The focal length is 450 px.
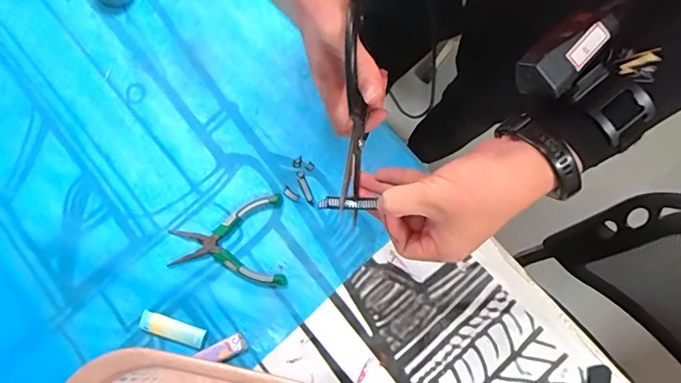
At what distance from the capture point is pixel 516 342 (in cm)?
53.5

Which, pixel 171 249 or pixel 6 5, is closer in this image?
pixel 171 249

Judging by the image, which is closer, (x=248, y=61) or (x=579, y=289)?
(x=248, y=61)

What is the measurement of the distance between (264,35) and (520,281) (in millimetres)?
468

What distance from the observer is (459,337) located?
53.5cm

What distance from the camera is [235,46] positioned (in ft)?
2.078

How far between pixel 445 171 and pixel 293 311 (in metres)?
0.301

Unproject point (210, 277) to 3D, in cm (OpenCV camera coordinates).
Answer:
(-16.3, 10.8, 56.5)

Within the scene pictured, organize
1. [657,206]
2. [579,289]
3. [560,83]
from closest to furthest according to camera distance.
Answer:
1. [560,83]
2. [657,206]
3. [579,289]

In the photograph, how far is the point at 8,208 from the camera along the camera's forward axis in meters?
0.586

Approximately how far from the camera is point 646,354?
120.2 centimetres

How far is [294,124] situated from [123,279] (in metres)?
0.292

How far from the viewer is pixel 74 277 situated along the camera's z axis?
0.567m

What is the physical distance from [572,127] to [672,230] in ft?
1.191

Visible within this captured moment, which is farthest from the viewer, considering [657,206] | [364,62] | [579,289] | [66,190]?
[579,289]

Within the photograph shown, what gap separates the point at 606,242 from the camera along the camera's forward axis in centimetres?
61.2

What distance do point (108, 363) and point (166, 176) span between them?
296mm

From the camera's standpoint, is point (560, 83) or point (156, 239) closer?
point (560, 83)

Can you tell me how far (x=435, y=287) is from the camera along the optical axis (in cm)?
54.3

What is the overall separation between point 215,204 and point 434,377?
1.125 ft

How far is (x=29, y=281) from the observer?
570mm

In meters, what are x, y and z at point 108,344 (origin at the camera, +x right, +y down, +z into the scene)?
(-0.285, 0.187, 0.554)

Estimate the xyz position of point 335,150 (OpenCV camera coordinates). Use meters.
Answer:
(-0.007, -0.055, 0.597)
